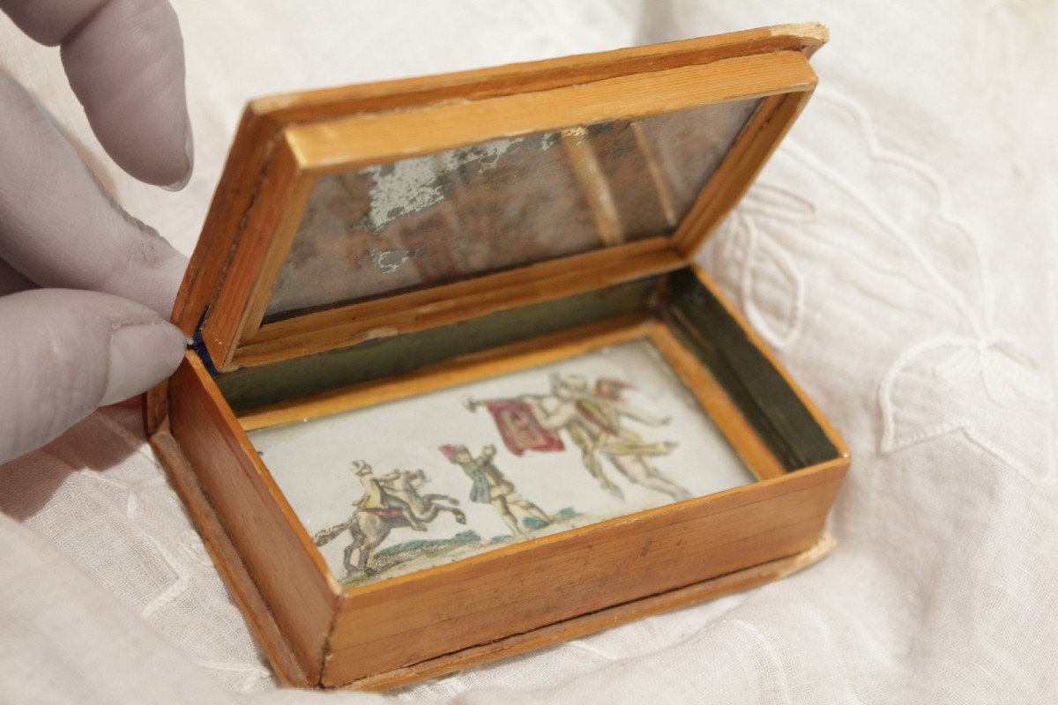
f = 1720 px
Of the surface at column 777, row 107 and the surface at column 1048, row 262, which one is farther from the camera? the surface at column 1048, row 262
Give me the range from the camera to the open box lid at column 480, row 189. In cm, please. Roughly 24.6 centimetres from the viewpoint.
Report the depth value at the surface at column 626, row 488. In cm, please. It's 27.4 centimetres away.
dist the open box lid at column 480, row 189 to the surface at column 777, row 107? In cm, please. My estimate is 4.7 centimetres.
